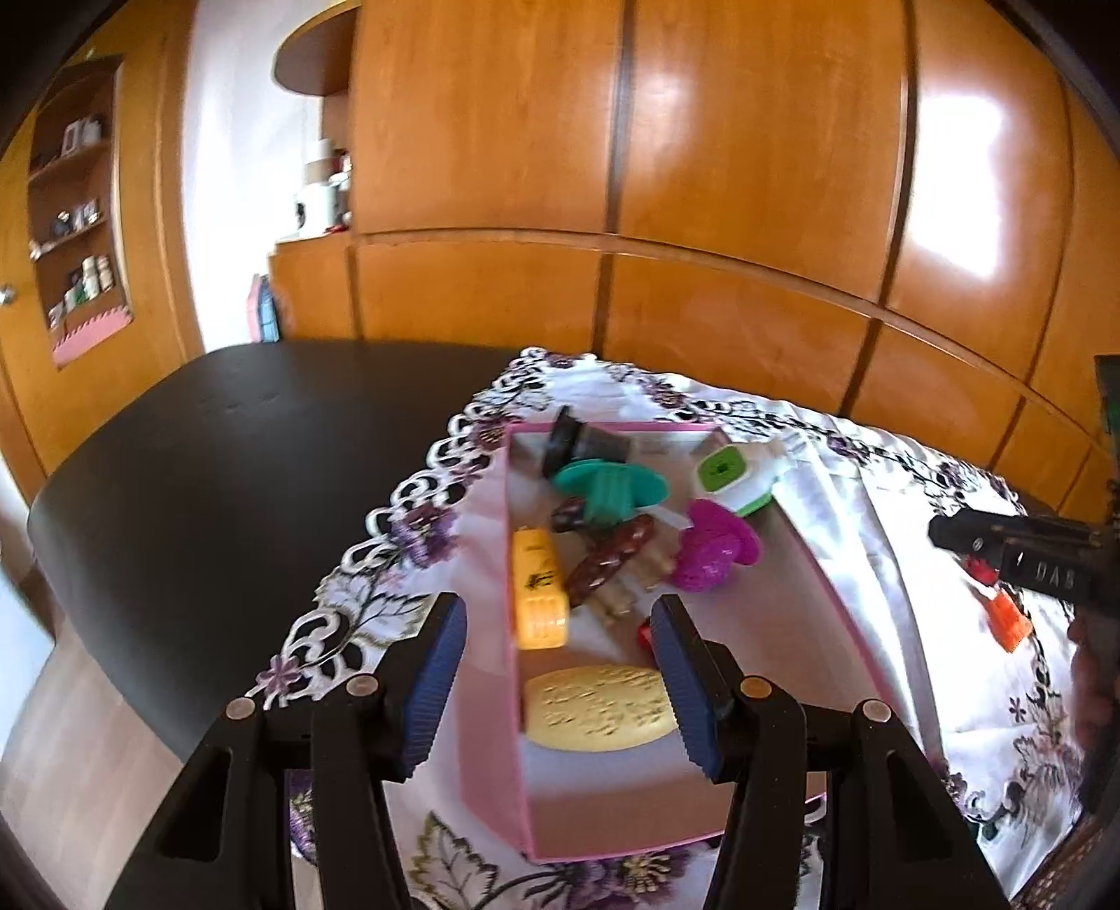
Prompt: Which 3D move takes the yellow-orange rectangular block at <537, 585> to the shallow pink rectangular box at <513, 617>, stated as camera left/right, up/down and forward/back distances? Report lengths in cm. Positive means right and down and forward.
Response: (-1.2, 1.4, -0.8)

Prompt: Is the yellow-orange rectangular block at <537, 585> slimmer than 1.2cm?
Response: No

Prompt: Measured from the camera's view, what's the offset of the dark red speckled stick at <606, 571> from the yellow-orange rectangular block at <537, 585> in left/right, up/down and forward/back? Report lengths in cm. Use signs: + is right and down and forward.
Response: (3.4, -0.9, -0.9)

